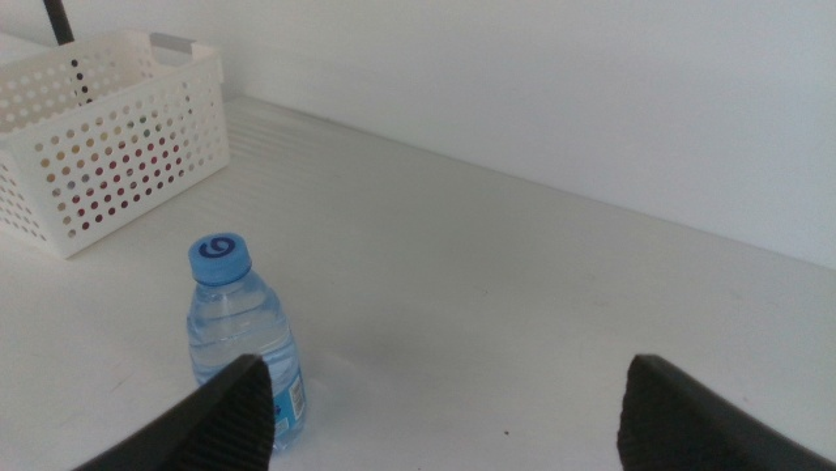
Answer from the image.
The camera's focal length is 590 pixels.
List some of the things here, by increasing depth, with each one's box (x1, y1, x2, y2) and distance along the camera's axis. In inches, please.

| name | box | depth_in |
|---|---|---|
| blue plastic water bottle | [187, 233, 306, 453] | 13.3 |
| white plastic basket | [0, 31, 230, 258] | 22.3 |

